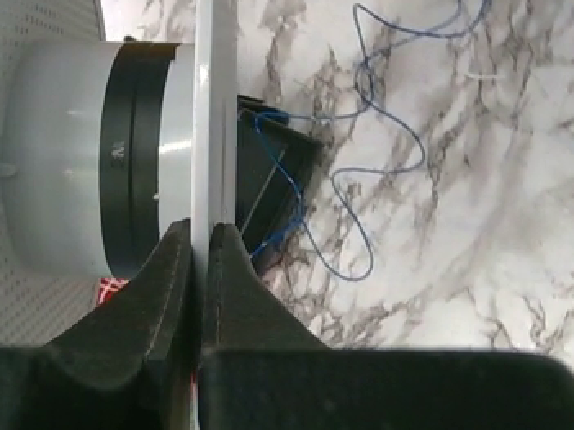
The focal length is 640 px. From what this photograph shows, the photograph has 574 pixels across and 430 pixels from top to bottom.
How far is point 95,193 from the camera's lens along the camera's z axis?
0.181m

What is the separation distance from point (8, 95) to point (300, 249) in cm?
35.0

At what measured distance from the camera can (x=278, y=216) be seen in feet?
1.584

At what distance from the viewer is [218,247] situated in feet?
0.407

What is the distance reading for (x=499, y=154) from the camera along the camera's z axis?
1.390ft

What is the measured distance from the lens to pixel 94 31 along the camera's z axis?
253 millimetres

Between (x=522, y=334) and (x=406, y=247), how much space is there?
0.299 ft

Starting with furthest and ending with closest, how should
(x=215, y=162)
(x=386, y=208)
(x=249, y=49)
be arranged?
(x=249, y=49), (x=386, y=208), (x=215, y=162)

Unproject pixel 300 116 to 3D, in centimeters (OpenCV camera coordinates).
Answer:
(1.0, -7.8, 50.5)

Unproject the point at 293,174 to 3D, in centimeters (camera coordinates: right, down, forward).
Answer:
(0.4, -3.0, 47.0)

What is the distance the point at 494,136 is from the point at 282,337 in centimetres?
37.3

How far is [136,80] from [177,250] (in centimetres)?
8.1

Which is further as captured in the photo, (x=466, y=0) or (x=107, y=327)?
(x=466, y=0)

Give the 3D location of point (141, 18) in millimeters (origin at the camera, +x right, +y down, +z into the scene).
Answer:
(-142, -191, 602)

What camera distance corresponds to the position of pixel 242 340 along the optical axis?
0.082 metres

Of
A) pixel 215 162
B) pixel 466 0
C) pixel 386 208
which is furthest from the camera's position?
pixel 386 208

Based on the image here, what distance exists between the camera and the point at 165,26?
584 mm

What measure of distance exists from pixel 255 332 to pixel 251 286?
0.019 metres

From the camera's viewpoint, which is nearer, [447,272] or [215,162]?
[215,162]

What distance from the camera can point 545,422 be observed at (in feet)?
0.109

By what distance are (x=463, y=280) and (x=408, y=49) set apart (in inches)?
6.43

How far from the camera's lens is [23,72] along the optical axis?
7.13 inches

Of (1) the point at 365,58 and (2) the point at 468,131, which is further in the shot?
(1) the point at 365,58
